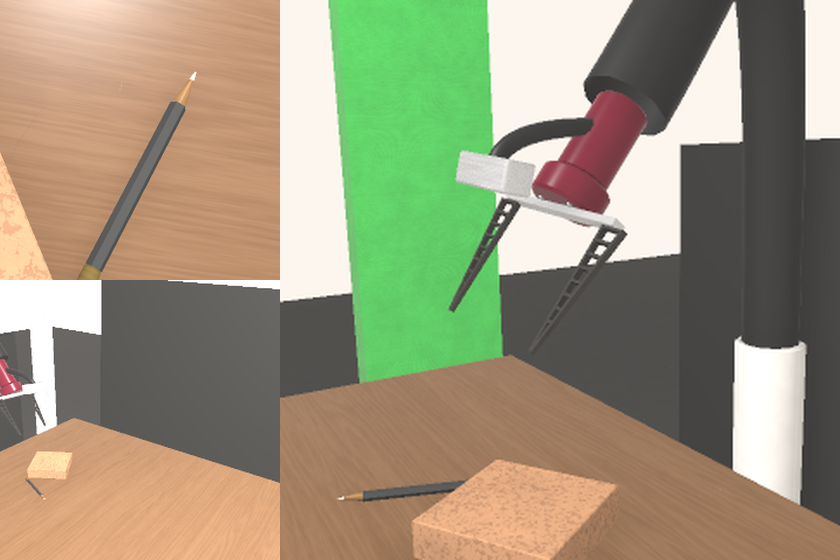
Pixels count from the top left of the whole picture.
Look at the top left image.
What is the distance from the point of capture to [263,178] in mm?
273

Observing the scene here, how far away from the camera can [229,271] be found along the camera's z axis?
257mm

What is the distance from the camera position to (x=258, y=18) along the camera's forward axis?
11.51 inches

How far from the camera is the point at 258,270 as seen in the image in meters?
0.26

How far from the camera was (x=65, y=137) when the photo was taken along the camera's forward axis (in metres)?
0.25

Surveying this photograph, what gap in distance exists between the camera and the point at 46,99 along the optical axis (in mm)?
251

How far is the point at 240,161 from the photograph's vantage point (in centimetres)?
27.2
